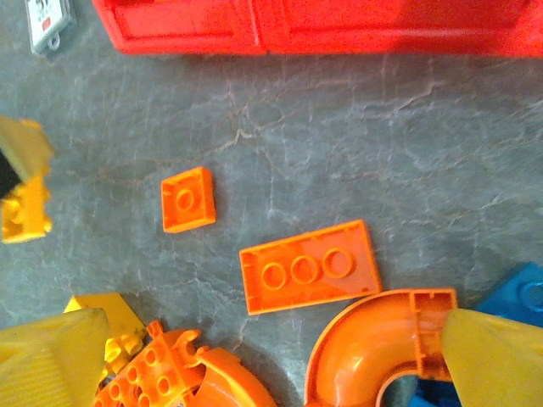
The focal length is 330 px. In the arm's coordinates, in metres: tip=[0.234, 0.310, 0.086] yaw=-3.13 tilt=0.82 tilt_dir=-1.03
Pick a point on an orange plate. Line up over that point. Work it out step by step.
Orange plate: pixel (310, 265)
Where the gripper would land: (339, 308)
Offset right in the image: about -0.014 m
Offset up in the image: about 0.018 m
Image right, in the arm's axes = (cos(yaw), sin(yaw)) = (cos(-3.13), sin(-3.13)) = (-1.000, -0.012)
Image up, in the arm's axes = (-sin(yaw), cos(yaw)) = (0.012, -1.000)
Move = offset right * image right + offset up * image up = -0.014 * (-1.000, -0.012) + 0.018 * (0.012, -1.000) = (0.014, -0.018) m
Target = tip + move = (0.234, 0.310) + (0.014, -0.018) = (0.248, 0.292) m
Length of the move = sqrt(0.014^2 + (-0.018)^2) = 0.023 m
Already lined up (within 0.02 m)? 0.023 >= 0.02, so no
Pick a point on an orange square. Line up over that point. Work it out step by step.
Orange square: pixel (187, 199)
Where the gripper would land: (339, 308)
Offset right in the image: about -0.090 m
Offset up in the image: about 0.059 m
Image right, in the arm's axes = (cos(yaw), sin(yaw)) = (cos(-3.13), sin(-3.13)) = (-1.000, -0.012)
Image up, in the arm's axes = (-sin(yaw), cos(yaw)) = (0.012, -1.000)
Move = offset right * image right + offset up * image up = -0.090 * (-1.000, -0.012) + 0.059 * (0.012, -1.000) = (0.091, -0.058) m
Target = tip + move = (0.234, 0.310) + (0.091, -0.058) = (0.325, 0.252) m
Length of the move = sqrt(0.091^2 + (-0.058)^2) = 0.108 m
Already lined up (within 0.02 m)? 0.108 >= 0.02, so no
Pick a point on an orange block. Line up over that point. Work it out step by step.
Orange block: pixel (148, 373)
Where the gripper would land: (339, 308)
Offset right in the image: about -0.102 m
Offset up in the image: about -0.036 m
Image right, in the arm's axes = (cos(yaw), sin(yaw)) = (cos(-3.13), sin(-3.13)) = (-1.000, -0.012)
Image up, in the arm's axes = (-sin(yaw), cos(yaw)) = (0.012, -1.000)
Move = offset right * image right + offset up * image up = -0.102 * (-1.000, -0.012) + (-0.036) * (0.012, -1.000) = (0.102, 0.037) m
Target = tip + move = (0.234, 0.310) + (0.102, 0.037) = (0.336, 0.347) m
Length of the move = sqrt(0.102^2 + 0.037^2) = 0.109 m
Already lined up (within 0.02 m)? 0.109 >= 0.02, so no
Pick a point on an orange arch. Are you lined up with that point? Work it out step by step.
Orange arch: pixel (382, 343)
Where the gripper would land: (339, 308)
Offset right in the image: about 0.017 m
Offset up in the image: about -0.013 m
Image right, in the arm's axes = (cos(yaw), sin(yaw)) = (cos(-3.13), sin(-3.13)) = (-1.000, -0.012)
Image up, in the arm's axes = (-sin(yaw), cos(yaw)) = (0.012, -1.000)
Move = offset right * image right + offset up * image up = 0.017 * (-1.000, -0.012) + (-0.013) * (0.012, -1.000) = (-0.017, 0.013) m
Target = tip + move = (0.234, 0.310) + (-0.017, 0.013) = (0.217, 0.323) m
Length of the move = sqrt((-0.017)^2 + 0.013^2) = 0.021 m
Lined up (within 0.02 m)? 0.021 >= 0.02, so no
